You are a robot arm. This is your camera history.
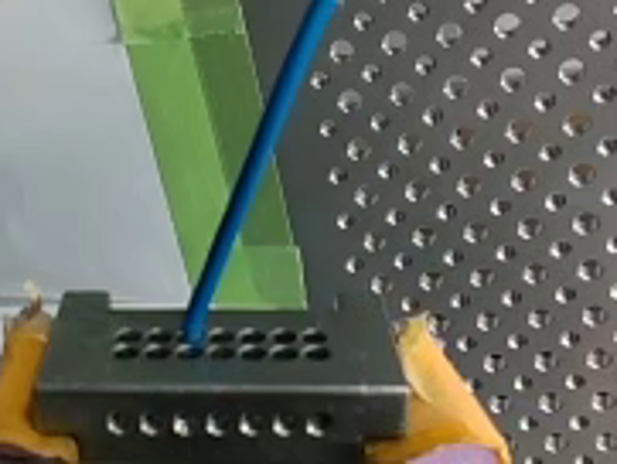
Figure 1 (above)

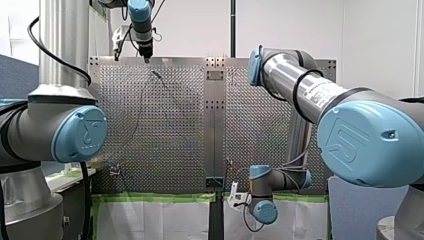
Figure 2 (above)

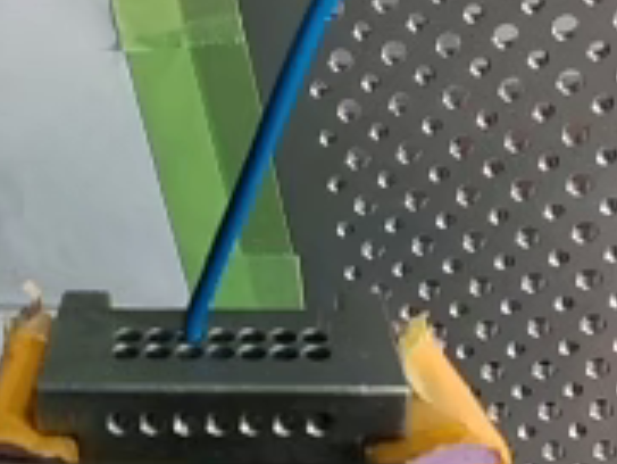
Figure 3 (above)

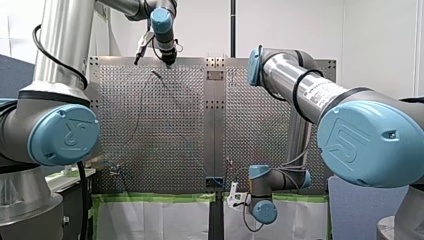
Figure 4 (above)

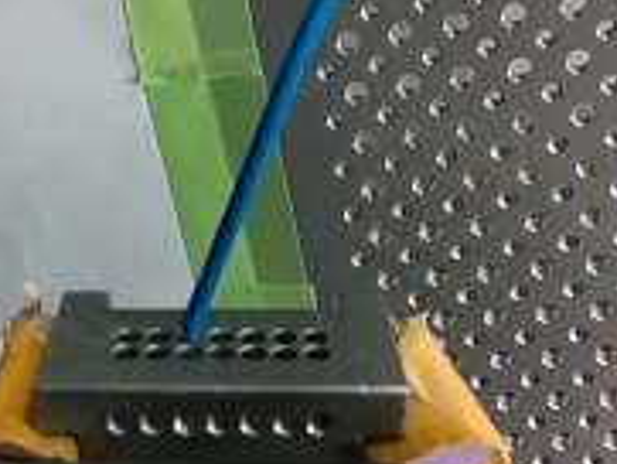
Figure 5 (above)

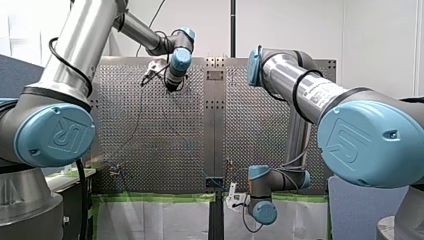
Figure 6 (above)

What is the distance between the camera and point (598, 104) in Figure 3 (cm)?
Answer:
Maybe 38.6 centimetres.
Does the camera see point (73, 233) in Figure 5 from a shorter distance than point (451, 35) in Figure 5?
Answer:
No.
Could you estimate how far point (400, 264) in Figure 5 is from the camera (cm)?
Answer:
Close to 42.3 centimetres.
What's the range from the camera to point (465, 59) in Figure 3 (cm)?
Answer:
38.2 centimetres from the camera.
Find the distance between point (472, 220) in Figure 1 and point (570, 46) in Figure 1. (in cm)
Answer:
7.6 centimetres or so.
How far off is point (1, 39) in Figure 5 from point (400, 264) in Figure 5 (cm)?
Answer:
They're about 18.9 centimetres apart.
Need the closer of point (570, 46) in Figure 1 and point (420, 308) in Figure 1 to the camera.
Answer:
point (570, 46) in Figure 1
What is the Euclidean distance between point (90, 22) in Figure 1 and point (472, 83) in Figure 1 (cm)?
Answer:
Approximately 15.0 centimetres.
